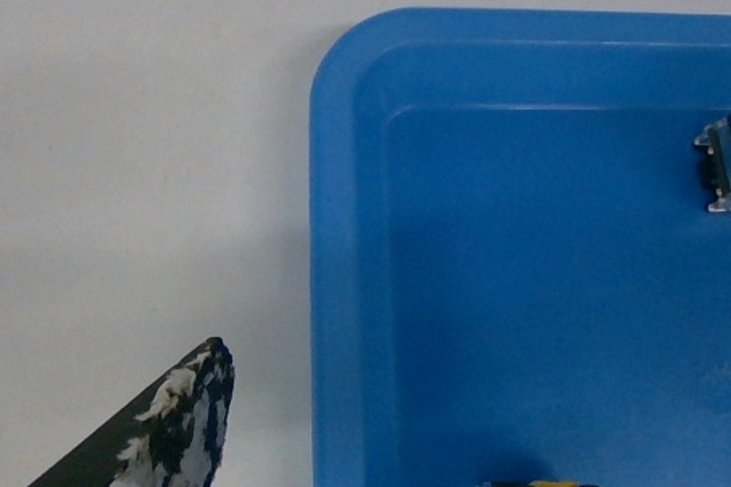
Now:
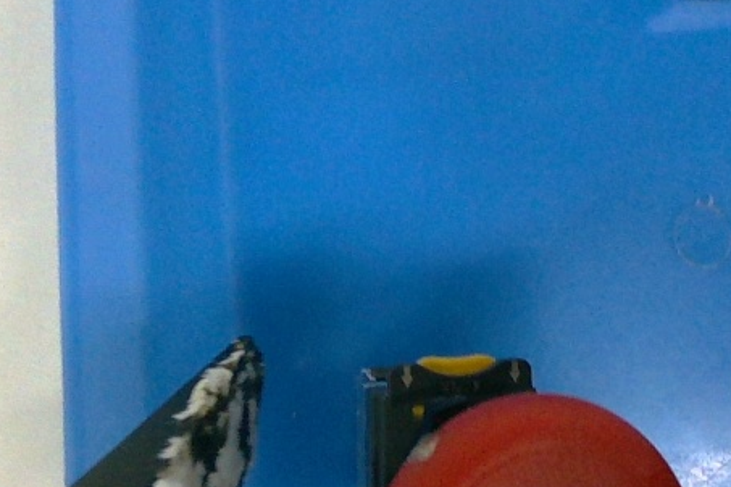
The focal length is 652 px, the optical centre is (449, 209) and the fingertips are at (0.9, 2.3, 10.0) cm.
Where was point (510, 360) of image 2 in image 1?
[589, 486]
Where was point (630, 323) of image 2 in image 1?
[667, 456]
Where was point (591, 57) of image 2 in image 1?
[642, 258]
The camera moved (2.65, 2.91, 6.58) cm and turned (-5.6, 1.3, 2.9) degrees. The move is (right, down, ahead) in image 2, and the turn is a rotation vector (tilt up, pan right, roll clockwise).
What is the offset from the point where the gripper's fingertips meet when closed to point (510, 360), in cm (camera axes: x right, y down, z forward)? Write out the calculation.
Match in image 1: (589, 486)
Lens distortion: small
With the camera's turn undone = (589, 486) rotated by (5.6, -1.3, -2.9) degrees = (581, 406)
Disparity in x = 581 − 510 = 71 px
Pixels from centre = 581 − 449 = 132 px
Depth = (focal length × move right − pixels from centre × move ahead) / disparity = (652 × 2.65 − 132 × 6.58) / 71 = (1727.8 − 868.56) / 71 = 859.24 / 71 = 12.1 cm
Right of the camera = (x − centre x) × depth / focal length = (510 − 449) × 12.1 / 652 = 1.1 cm
Down from the camera = (y − centre y) × depth / focal length = (360 − 209) × 12.1 / 652 = 2.8 cm
From the fingertips = (right, down, depth) − fingertips = (1.1, 2.8, 12.1) − (0.9, 2.3, 10.0) = (0.2, 0.5, 2.1) cm
Is that point where the fingertips would close? no
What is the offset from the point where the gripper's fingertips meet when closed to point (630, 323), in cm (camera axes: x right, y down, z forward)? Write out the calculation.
Match in image 1: (667, 456)
Lens distortion: small
With the camera's turn undone = (667, 456) rotated by (5.6, -1.3, -2.9) degrees = (655, 374)
Disparity in y = 374 − 323 = 51 px
Pixels from centre = 374 − 209 = 165 px
Depth = (focal length × move down − pixels from centre × move ahead) / disparity = (652 × 2.91 − 165 × 6.58) / 51 = (1897.32 − 1085.7) / 51 = 811.62 / 51 = 15.9 cm
Right of the camera = (x − centre x) × depth / focal length = (630 − 449) × 15.9 / 652 = 4.4 cm
Down from the camera = (y − centre y) × depth / focal length = (323 − 209) × 15.9 / 652 = 2.8 cm
From the fingertips = (right, down, depth) − fingertips = (4.4, 2.8, 15.9) − (0.9, 2.3, 10.0) = (3.5, 0.5, 5.9) cm
Is that point where the fingertips would close? no
